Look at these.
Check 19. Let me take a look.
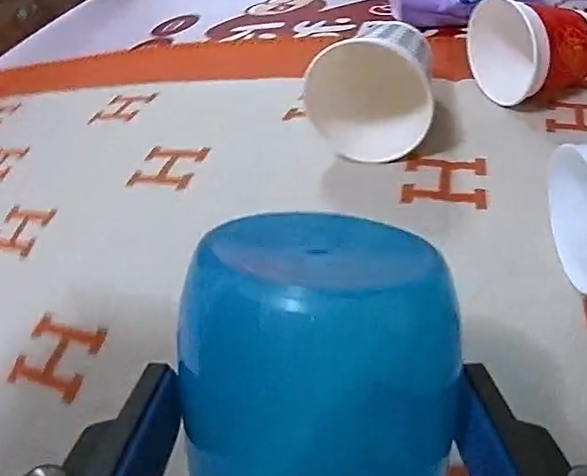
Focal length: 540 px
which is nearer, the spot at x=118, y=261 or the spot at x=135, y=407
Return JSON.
{"result": "spot at x=135, y=407"}
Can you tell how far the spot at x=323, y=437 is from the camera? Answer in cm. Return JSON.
{"result_cm": 9.5}
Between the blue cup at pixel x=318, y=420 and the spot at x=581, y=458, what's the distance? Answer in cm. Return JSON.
{"result_cm": 12.6}
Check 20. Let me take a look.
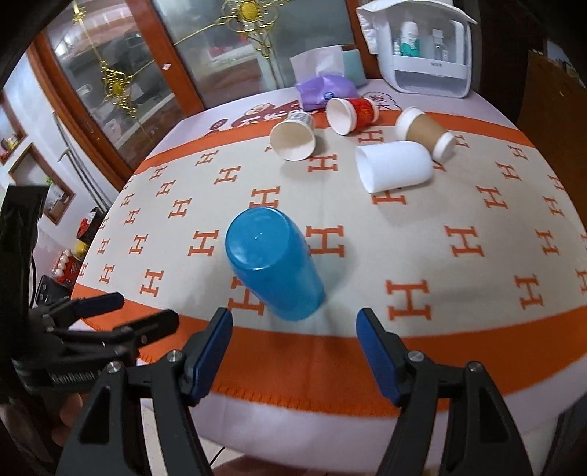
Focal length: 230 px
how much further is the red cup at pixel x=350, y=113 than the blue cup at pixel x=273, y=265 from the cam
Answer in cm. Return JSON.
{"result_cm": 17.3}
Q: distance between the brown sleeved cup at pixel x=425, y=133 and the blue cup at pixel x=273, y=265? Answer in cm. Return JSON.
{"result_cm": 30.1}
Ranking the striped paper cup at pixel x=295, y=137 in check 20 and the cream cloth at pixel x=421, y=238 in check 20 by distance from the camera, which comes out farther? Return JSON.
{"result": "striped paper cup"}
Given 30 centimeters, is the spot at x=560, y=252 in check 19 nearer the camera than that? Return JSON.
{"result": true}
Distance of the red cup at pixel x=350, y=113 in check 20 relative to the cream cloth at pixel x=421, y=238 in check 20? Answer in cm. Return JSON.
{"result_cm": 23.8}
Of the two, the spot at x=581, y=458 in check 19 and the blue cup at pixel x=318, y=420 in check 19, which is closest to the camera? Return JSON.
{"result": "blue cup at pixel x=318, y=420 in check 19"}
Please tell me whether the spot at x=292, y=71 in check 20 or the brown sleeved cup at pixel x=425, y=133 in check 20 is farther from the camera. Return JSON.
{"result": "spot at x=292, y=71 in check 20"}
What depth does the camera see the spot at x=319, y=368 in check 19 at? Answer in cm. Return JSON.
{"result_cm": 9.3}
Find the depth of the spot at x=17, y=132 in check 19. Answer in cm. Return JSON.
{"result_cm": 44.1}
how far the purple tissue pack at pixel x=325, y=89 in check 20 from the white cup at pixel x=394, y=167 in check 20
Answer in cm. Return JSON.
{"result_cm": 33.3}
